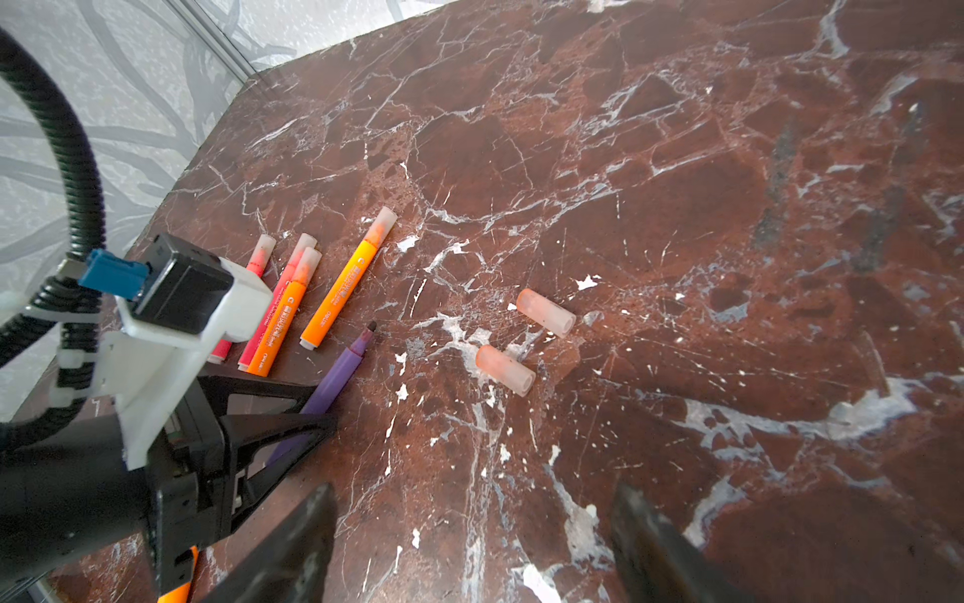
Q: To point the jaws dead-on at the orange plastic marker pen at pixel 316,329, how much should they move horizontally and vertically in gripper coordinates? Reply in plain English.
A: Shift 123 mm left and 56 mm down.
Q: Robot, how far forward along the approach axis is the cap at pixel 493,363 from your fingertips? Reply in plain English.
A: 109 mm or so.
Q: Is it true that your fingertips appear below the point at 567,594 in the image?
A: No.
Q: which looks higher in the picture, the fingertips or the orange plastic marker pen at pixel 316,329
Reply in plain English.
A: In the picture, the orange plastic marker pen at pixel 316,329 appears higher than the fingertips.
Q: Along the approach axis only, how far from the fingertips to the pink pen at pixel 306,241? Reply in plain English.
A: Roughly 271 mm ahead of the tips.
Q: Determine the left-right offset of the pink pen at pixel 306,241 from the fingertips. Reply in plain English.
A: Approximately 160 mm left.
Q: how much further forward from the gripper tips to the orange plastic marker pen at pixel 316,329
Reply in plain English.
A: About 181 mm, forward only.
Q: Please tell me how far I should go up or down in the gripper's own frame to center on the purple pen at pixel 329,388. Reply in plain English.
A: Move 78 mm down.
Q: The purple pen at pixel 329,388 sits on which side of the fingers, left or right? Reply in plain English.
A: left
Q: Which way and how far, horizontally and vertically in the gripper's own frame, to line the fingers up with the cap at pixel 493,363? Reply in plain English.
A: You'd move 17 mm right and 37 mm down.
